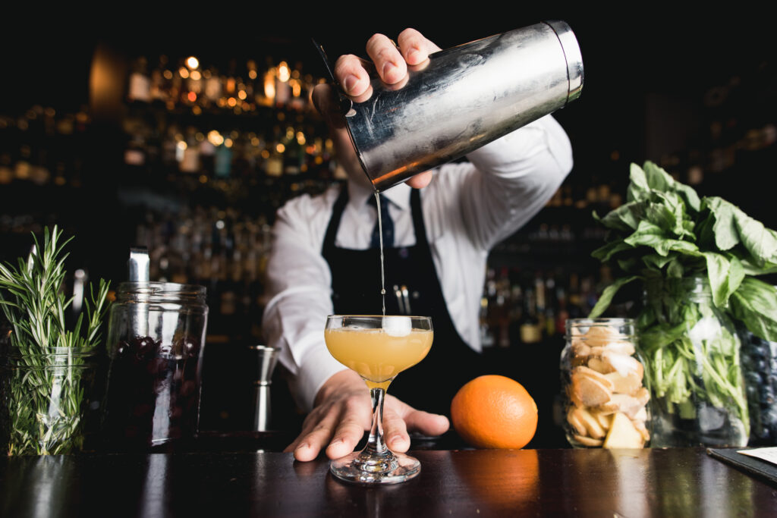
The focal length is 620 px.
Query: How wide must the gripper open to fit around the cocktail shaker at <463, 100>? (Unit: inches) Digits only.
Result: 3.4
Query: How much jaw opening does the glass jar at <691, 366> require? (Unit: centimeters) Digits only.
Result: 8.7
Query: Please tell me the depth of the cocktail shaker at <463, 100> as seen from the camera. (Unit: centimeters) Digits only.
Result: 50.9
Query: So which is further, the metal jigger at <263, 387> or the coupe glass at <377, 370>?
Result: metal jigger
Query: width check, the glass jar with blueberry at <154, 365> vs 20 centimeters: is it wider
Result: no
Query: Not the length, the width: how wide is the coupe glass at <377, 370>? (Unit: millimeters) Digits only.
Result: 77
